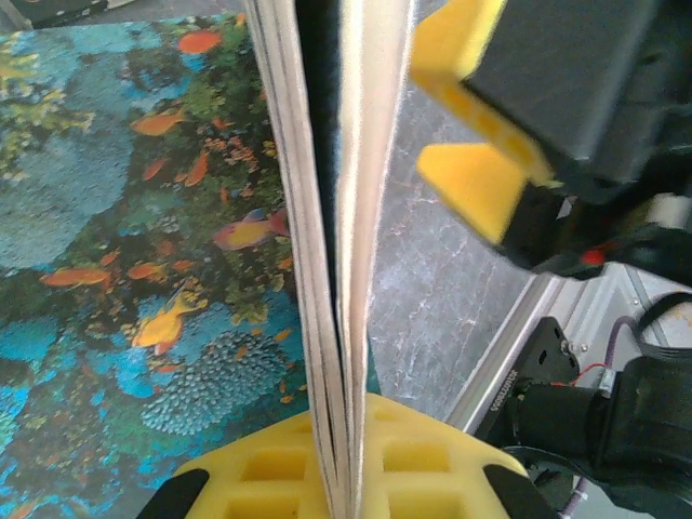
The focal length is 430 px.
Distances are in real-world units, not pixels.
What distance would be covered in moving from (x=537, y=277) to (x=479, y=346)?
0.379 feet

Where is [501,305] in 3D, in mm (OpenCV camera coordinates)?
(136, 38, 360)

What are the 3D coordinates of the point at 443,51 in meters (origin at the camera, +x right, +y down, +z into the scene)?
(0.028, -0.058, 0.116)

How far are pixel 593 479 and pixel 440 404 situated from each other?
0.332ft

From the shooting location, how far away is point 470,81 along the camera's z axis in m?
0.109

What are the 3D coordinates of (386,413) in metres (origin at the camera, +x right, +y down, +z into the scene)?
(0.009, 0.030, 0.082)

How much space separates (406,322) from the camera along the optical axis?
288mm

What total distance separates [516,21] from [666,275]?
102 millimetres

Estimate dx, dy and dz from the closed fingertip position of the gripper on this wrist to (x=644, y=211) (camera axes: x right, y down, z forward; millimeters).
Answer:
(92, -50, 35)

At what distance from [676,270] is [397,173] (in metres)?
0.191

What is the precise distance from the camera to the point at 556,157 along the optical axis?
0.345ft

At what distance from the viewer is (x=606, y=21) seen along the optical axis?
3.99 inches

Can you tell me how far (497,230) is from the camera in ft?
0.690

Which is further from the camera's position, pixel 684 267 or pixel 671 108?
pixel 684 267

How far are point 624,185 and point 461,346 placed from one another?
0.232 metres

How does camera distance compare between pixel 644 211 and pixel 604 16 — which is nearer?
pixel 604 16

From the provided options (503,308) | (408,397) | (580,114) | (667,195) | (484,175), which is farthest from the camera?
(503,308)

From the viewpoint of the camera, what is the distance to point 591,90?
10.1 cm

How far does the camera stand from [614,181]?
10.3 centimetres

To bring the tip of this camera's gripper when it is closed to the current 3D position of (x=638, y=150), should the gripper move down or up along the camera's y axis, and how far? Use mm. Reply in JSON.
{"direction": "up", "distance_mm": 61}

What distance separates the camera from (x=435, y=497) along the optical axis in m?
0.058

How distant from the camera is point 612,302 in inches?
19.34

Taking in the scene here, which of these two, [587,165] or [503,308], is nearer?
[587,165]

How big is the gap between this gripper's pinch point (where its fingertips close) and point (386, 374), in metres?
0.184

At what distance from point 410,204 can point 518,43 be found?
7.98 inches

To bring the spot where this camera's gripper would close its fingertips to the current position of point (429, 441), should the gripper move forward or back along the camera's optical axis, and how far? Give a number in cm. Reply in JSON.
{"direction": "back", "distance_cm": 2.3}

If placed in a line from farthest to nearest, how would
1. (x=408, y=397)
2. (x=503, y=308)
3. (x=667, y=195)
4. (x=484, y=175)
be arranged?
1. (x=503, y=308)
2. (x=408, y=397)
3. (x=484, y=175)
4. (x=667, y=195)
